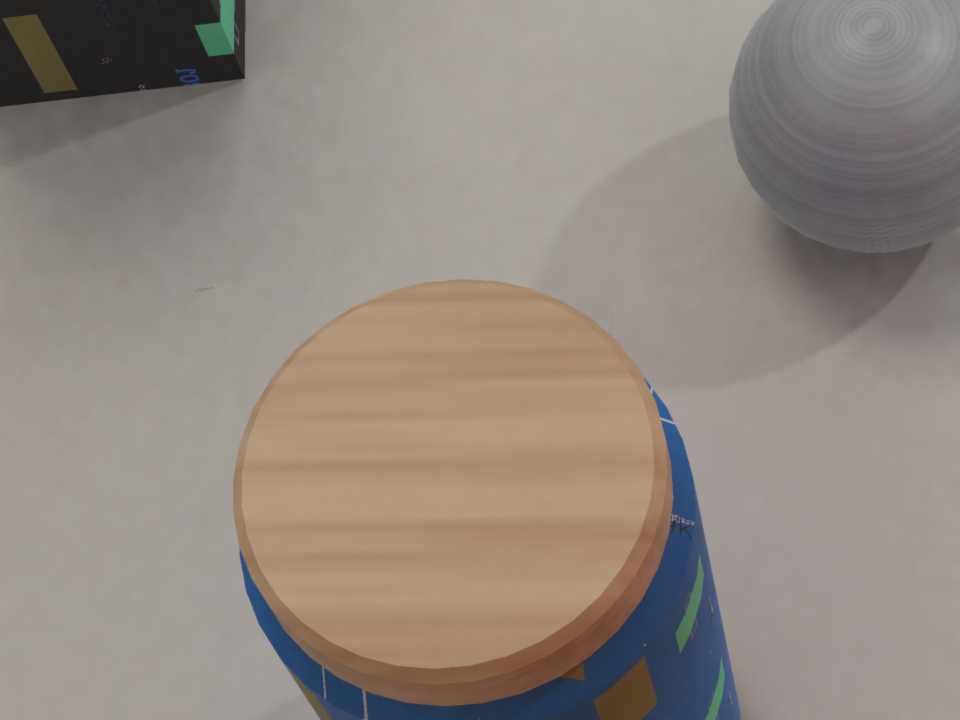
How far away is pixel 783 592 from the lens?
58.0cm

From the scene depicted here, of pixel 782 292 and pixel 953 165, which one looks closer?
pixel 953 165

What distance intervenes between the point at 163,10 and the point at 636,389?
239 millimetres

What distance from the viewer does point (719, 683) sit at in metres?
0.51

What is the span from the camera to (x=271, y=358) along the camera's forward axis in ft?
2.05

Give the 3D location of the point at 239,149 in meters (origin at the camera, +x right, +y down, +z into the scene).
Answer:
(-0.060, -0.053, 0.654)

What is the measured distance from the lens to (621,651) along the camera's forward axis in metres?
0.44

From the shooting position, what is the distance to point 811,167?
569mm

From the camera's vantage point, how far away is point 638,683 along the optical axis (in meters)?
0.45

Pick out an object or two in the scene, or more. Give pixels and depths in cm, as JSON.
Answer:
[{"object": "ball", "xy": [853, 119], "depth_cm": 56.1}]

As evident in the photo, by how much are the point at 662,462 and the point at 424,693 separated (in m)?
0.06

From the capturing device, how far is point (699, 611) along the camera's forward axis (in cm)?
46.6

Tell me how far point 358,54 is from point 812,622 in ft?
0.62

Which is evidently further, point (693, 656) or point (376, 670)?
point (693, 656)

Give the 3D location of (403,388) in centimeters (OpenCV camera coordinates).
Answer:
(-1.3, 0.5, 44.4)

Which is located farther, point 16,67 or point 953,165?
point 16,67

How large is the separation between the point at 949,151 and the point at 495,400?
0.17 m

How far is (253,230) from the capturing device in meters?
0.64
